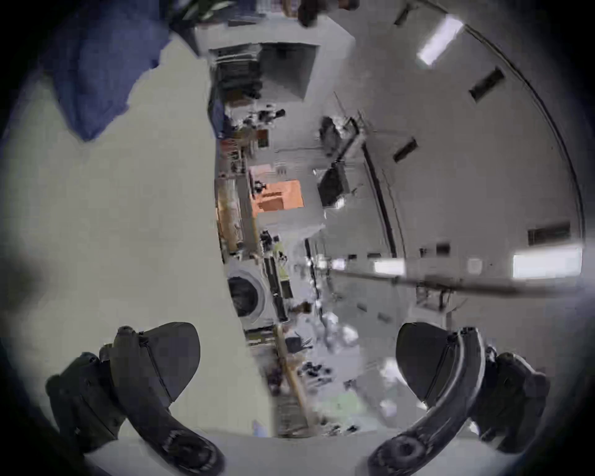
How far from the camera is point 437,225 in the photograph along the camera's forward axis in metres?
3.97

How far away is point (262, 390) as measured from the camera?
2.467 feet

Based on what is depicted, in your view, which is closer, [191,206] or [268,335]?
[191,206]

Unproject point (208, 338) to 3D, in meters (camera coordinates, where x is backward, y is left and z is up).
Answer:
(-0.446, 0.278, -0.314)

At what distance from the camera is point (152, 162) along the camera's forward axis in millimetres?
303

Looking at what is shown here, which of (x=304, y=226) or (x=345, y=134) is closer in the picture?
(x=345, y=134)

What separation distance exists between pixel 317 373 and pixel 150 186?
4.66 metres

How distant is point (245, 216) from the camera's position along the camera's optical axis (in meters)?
1.56

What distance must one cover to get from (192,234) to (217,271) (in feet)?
0.85

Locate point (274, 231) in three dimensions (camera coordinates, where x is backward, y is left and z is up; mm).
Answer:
(-6489, 852, 237)

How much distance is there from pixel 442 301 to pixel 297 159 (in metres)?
6.19

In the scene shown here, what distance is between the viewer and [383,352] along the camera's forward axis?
5.68 m

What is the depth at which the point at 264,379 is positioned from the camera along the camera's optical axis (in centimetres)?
318.9

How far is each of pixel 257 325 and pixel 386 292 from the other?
7.14m

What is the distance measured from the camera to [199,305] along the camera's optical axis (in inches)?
18.50

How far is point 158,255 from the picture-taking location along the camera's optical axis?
0.32 meters

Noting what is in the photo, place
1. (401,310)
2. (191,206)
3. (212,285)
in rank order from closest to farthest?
(191,206)
(212,285)
(401,310)

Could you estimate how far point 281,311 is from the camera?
1403 millimetres

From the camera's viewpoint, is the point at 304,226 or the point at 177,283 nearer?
the point at 177,283

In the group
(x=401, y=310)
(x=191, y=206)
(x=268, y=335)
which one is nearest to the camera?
(x=191, y=206)

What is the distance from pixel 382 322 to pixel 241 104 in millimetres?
10397

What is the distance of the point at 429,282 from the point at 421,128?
4.05 meters

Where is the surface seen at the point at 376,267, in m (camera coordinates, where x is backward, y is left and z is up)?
(-4.461, -2.151, -0.797)
